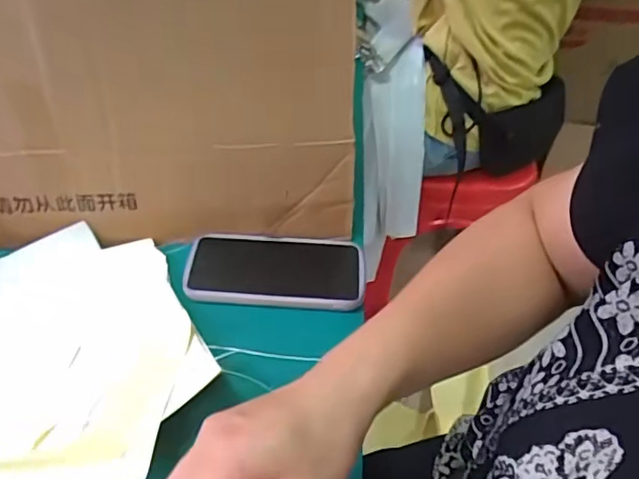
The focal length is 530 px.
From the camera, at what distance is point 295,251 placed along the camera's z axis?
1.794 ft

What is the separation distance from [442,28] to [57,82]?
627 millimetres

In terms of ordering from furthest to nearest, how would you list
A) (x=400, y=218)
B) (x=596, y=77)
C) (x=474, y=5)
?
(x=596, y=77), (x=400, y=218), (x=474, y=5)

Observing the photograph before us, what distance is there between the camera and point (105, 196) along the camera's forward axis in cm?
51.8

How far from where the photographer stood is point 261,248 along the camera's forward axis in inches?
21.50

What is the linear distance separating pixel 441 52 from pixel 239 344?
0.691 metres

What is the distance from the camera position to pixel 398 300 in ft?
1.093

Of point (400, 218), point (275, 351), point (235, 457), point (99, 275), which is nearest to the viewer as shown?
point (235, 457)

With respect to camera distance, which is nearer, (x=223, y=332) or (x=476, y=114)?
(x=223, y=332)

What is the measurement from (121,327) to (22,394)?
0.326 feet

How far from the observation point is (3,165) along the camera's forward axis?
499mm

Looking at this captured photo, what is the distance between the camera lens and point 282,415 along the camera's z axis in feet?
0.817

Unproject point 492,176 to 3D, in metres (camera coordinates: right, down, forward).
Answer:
(0.321, -0.115, 1.020)

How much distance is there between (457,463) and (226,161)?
34.5 cm

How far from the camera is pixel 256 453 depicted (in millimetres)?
234

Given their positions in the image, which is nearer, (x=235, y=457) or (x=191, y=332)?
(x=235, y=457)

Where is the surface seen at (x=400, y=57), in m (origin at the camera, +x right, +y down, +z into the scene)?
(0.136, -0.309, 0.935)

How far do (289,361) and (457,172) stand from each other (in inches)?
26.16

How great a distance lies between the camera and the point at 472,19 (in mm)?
835

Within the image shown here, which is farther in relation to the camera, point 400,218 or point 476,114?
point 400,218

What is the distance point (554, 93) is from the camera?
99.2 cm

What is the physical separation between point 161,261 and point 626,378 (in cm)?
41.8

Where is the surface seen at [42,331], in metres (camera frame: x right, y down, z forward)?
(-0.260, 0.086, 0.470)
